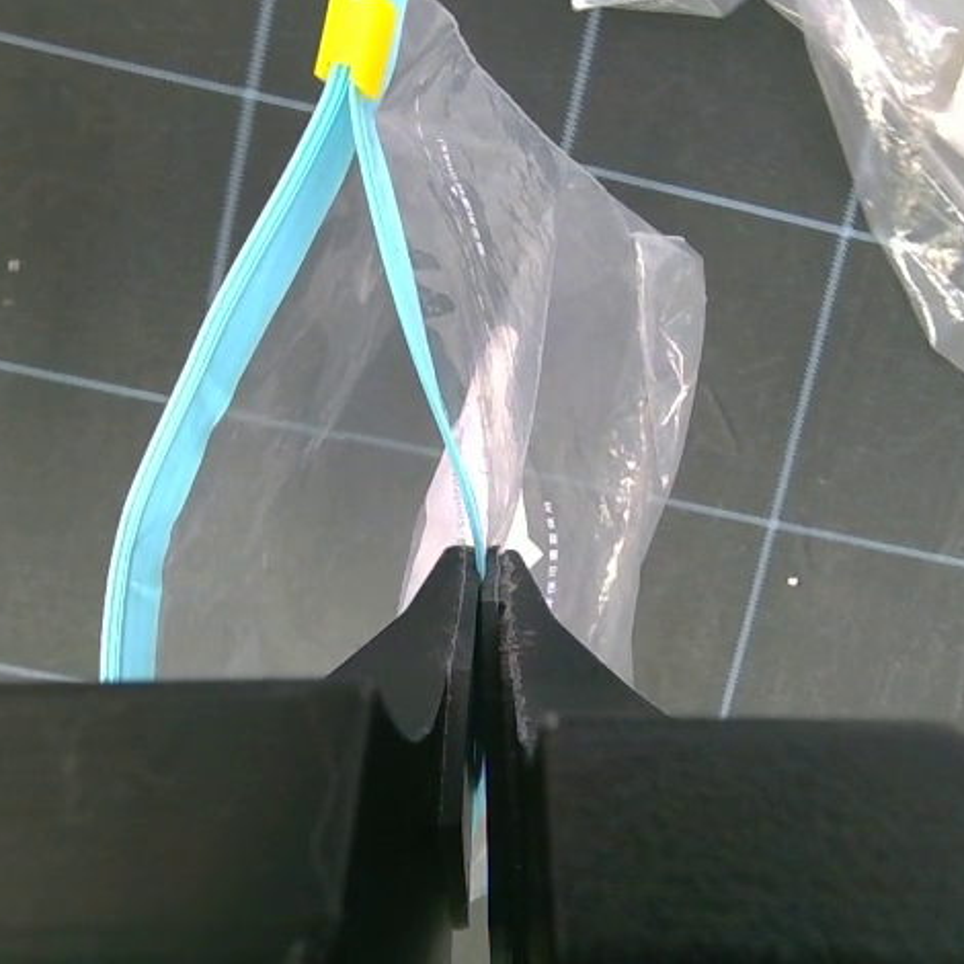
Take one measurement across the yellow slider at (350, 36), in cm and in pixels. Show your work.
Actual size ≈ 1.1 cm
Edge pixels: (323, 31), (392, 45)
Apparent size = √((392 - 323)² + (45 - 31)²) = 70 px
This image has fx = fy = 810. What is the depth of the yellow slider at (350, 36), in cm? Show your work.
Distance = focal length × actual size / apparent size = 810 × 1.1 / 70 = 12.7 cm
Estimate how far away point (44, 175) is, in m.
0.270
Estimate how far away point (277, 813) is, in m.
0.031
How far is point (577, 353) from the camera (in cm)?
27.2
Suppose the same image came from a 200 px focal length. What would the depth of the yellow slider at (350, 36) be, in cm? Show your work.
Distance = focal length × actual size / apparent size = 200 × 1.1 / 70 = 3.1 cm
